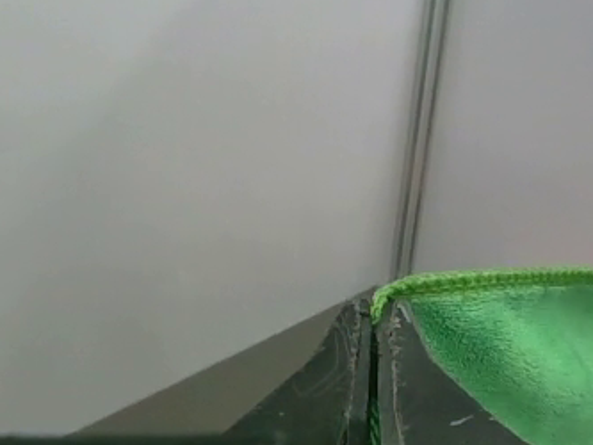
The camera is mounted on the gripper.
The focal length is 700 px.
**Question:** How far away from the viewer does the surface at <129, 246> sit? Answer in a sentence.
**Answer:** Looking through the camera, the surface at <129, 246> is about 33.6 inches away.

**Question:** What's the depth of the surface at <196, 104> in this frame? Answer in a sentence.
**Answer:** The estimated depth of the surface at <196, 104> from the camera is 32.9 inches.

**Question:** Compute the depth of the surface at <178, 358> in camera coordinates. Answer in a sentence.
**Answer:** From where the picture was taken, the surface at <178, 358> is about 38.6 inches away.

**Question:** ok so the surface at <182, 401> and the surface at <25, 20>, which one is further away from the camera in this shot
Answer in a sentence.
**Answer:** Between the surface at <182, 401> and the surface at <25, 20>, the one lying at greater depth is the surface at <182, 401>.

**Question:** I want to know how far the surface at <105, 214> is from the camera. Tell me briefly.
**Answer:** The depth of the surface at <105, 214> is 32.1 inches.

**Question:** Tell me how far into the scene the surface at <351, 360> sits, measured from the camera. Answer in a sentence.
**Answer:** The distance between the lens and the surface at <351, 360> is 4.2 inches.

